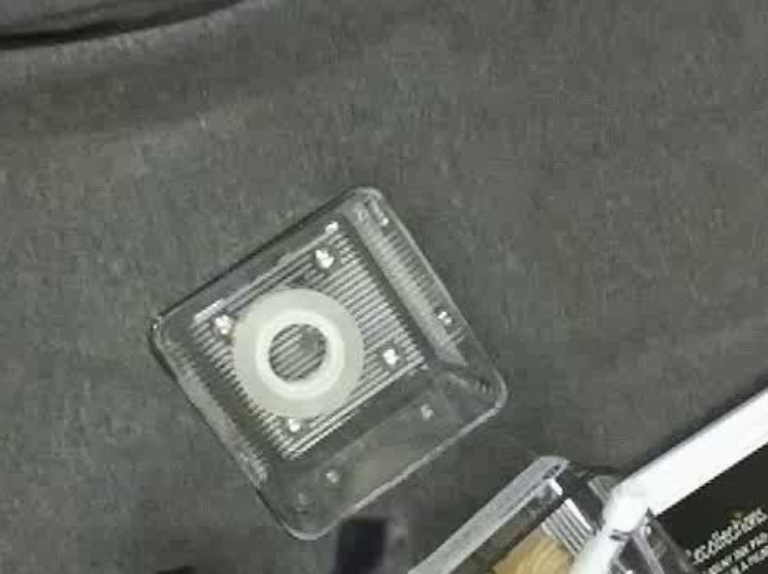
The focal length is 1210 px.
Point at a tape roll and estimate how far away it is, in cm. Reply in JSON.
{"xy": [311, 395], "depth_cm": 53.5}
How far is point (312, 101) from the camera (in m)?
0.509
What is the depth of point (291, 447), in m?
0.537
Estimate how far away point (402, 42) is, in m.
0.513
